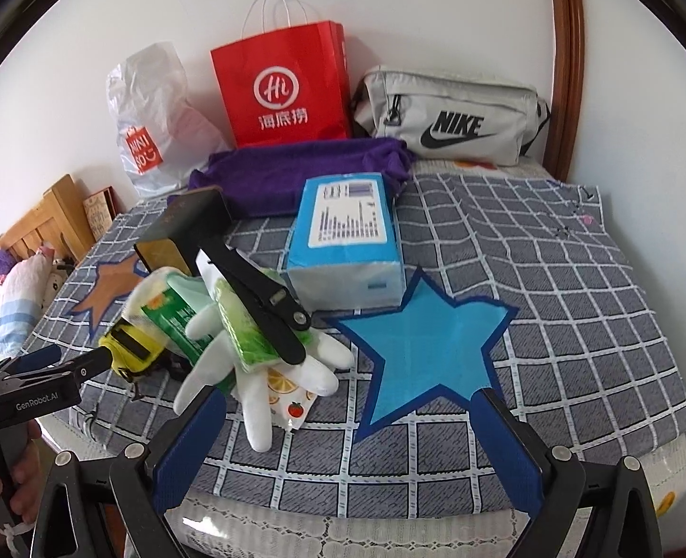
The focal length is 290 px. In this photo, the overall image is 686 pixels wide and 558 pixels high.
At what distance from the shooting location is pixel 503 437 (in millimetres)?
73

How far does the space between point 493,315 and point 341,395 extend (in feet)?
0.465

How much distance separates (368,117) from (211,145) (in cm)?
31.7

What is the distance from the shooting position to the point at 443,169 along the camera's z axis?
1.526 ft

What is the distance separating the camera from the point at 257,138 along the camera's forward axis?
1.724 feet

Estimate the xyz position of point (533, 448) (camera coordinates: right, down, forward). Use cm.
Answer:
(5.5, 4.7, 6.0)

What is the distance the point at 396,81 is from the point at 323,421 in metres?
0.528

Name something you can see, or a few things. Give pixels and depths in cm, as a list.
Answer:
- blue tissue pack [347,238]: 23.9 cm
- grey Nike bag [456,120]: 43.5 cm
- smaller green pack [246,324]: 19.9 cm
- white glove [251,386]: 19.5 cm
- long black clip [266,300]: 21.1 cm
- blue star [428,343]: 22.0 cm

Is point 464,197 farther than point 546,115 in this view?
No

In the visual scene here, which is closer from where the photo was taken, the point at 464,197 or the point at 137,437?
the point at 137,437

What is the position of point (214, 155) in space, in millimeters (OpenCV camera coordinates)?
(-258, -254, 517)

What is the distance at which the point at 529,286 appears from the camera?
0.829ft

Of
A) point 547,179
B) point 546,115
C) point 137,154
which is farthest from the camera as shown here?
point 546,115

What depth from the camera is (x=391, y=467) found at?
0.155 metres

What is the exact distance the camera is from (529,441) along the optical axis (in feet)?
0.208

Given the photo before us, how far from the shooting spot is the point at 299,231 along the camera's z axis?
0.847 feet

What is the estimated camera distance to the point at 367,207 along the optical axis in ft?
0.888

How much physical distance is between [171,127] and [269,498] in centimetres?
57.7
